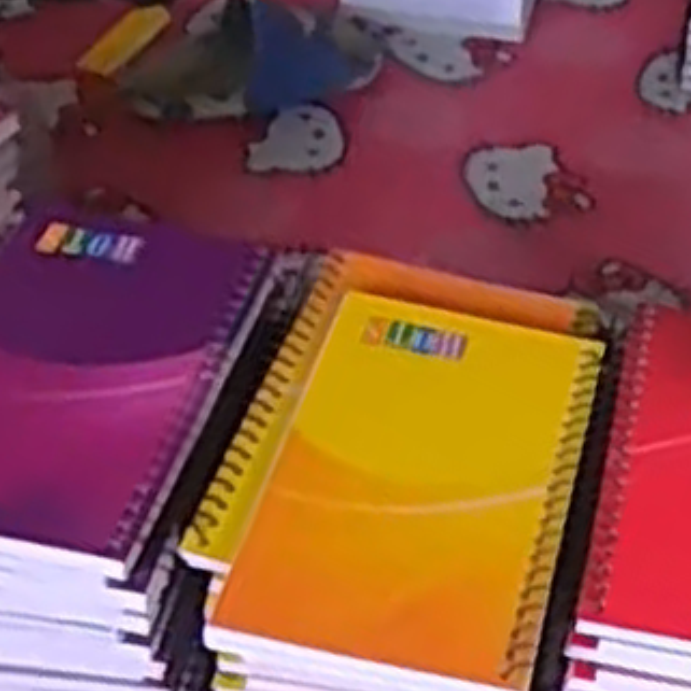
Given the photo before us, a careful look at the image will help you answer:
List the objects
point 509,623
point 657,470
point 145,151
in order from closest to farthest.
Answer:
1. point 509,623
2. point 657,470
3. point 145,151

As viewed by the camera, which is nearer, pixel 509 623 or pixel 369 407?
pixel 509 623

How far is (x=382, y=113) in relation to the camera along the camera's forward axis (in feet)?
3.44

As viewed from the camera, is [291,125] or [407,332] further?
[291,125]

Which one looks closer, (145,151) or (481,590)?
(481,590)

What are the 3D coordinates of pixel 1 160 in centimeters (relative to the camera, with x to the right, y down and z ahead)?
(-13.3, -7.1, 62.7)

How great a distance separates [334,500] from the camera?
0.41 metres

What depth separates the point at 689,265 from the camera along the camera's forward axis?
3.006 feet

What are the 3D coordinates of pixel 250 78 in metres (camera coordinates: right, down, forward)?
(-0.060, -0.174, 1.035)

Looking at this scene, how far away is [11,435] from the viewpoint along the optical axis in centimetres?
42.8

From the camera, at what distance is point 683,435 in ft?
1.42

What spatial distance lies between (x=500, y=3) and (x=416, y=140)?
0.16 m

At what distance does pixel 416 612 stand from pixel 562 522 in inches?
2.07

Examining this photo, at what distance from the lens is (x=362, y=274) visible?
19.17 inches

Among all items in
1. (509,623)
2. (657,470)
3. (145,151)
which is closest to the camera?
(509,623)

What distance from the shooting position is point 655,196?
0.97 metres

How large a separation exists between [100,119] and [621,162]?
342mm

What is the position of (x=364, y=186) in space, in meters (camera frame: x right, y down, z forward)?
(0.013, -0.101, 0.988)

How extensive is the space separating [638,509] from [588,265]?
52.3 centimetres

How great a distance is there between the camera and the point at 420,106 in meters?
1.05

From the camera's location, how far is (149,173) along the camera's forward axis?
993 mm

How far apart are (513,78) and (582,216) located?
0.17 metres

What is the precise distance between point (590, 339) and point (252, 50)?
619 millimetres
